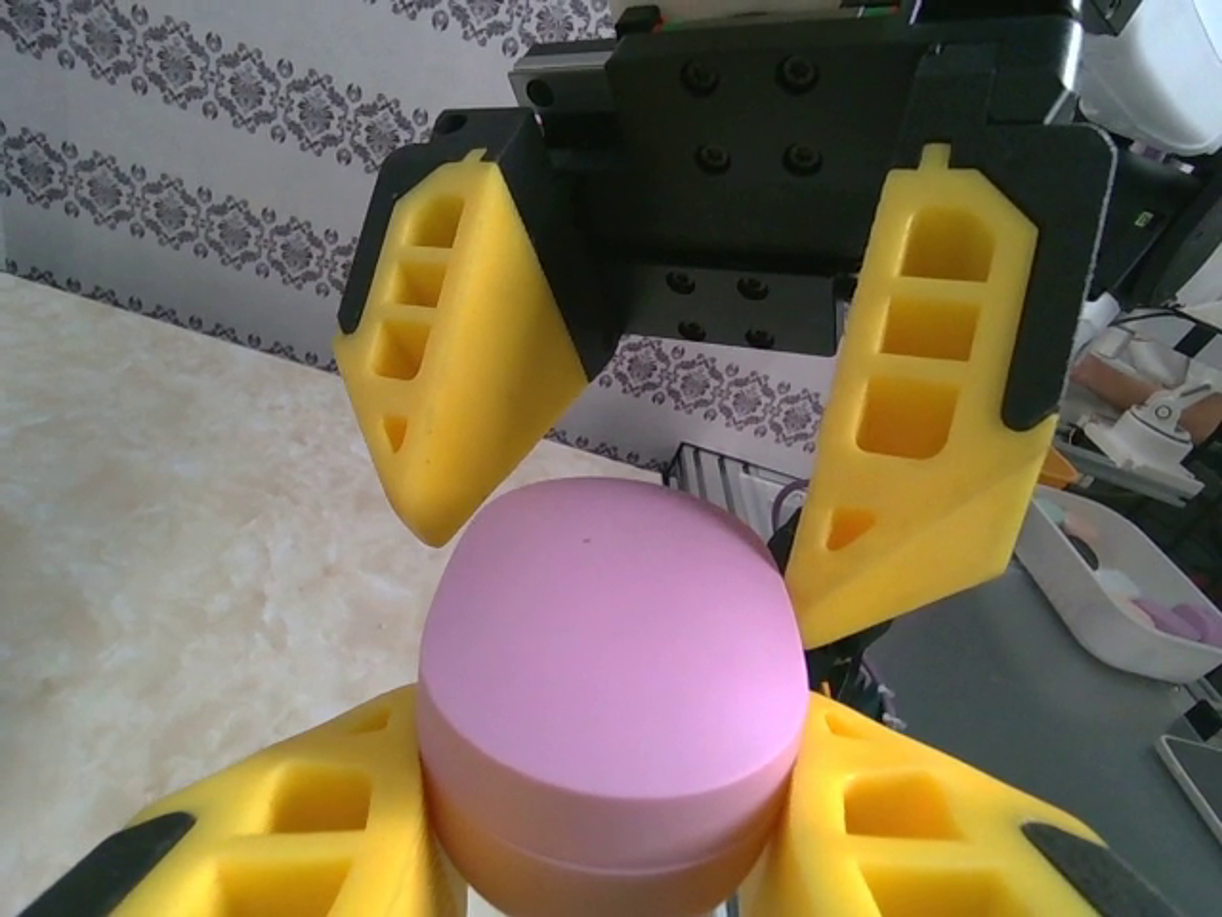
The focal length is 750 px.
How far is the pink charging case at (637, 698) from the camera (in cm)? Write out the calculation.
Real span ≈ 3.7 cm
Opposite edges: (419, 698), (806, 698)
Span in pixels = 806 - 419 = 387 px
Distance from the camera = focal length * real span / span in pixels = 750 * 3.7 / 387 = 7.2 cm
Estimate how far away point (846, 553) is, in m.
0.092
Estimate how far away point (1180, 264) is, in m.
0.371
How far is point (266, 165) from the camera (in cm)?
67.9
